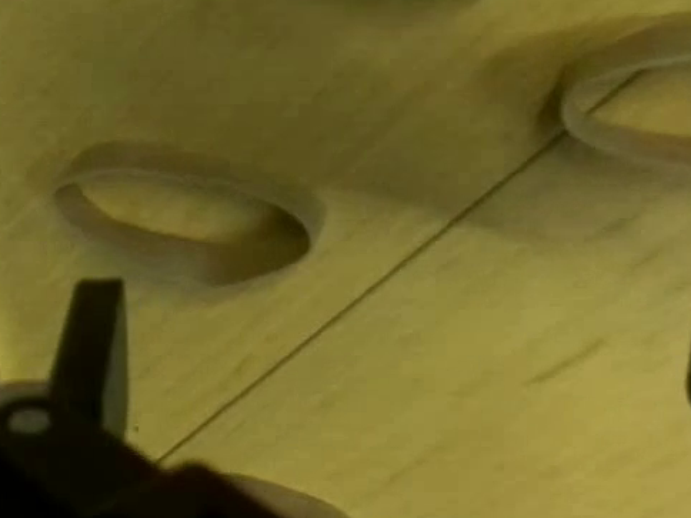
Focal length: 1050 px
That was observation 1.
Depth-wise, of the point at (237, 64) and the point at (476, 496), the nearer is the point at (237, 64).
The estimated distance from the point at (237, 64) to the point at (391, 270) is 5.3 cm.
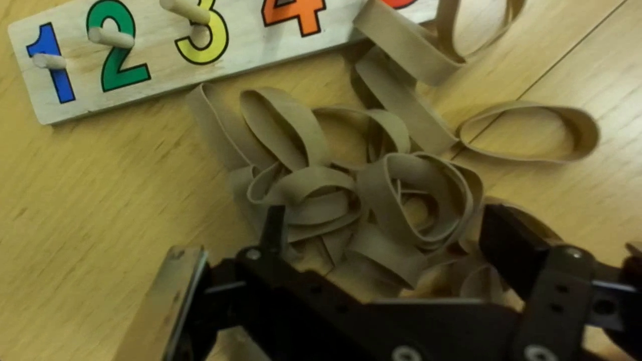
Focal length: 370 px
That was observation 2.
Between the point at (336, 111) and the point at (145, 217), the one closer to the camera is the point at (336, 111).
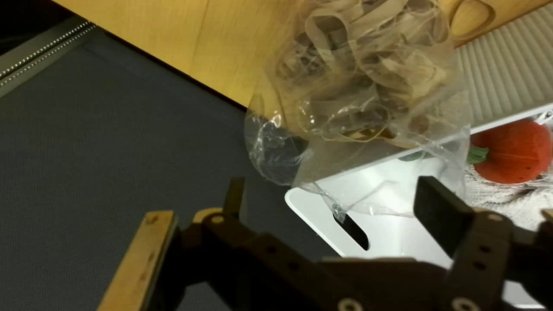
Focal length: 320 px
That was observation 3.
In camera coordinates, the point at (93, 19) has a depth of 49.1 cm.
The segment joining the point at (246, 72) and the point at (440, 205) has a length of 38.4 cm.
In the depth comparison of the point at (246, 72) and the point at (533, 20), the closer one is the point at (533, 20).
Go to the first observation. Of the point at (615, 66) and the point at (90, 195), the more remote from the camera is the point at (90, 195).
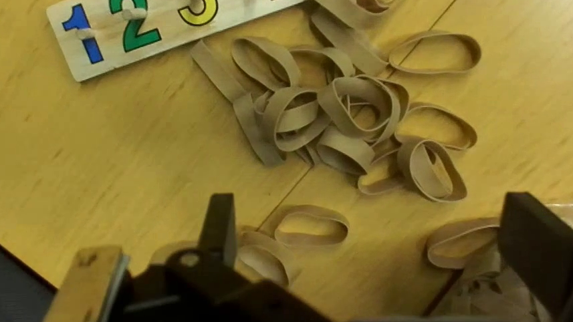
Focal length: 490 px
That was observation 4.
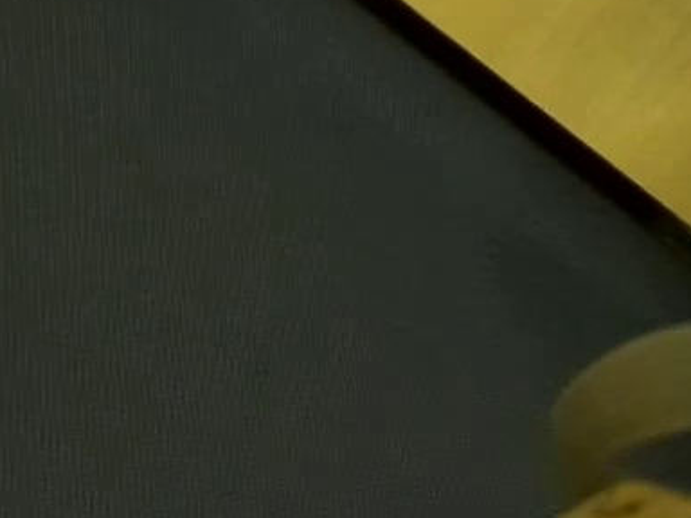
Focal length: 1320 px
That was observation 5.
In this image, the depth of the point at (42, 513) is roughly 42.4 cm.
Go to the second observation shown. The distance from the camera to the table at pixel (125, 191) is 20.9 cm.
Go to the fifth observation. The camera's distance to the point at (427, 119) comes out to 54.7 cm.
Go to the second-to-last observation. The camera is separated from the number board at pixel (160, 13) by 31.4 cm.
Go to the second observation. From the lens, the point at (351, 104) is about 17.6 cm away.
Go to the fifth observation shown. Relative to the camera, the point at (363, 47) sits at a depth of 54.9 cm.
